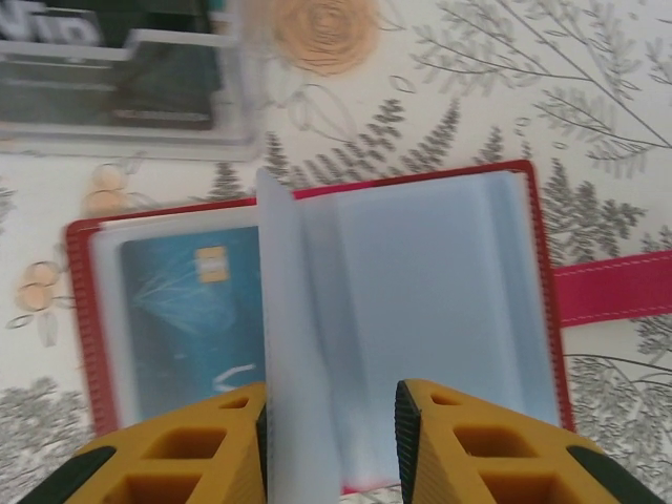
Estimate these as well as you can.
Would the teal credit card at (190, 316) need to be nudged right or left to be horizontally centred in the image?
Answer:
right
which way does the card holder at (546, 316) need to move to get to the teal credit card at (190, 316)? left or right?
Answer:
left
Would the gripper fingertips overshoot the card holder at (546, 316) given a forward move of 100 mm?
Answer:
yes
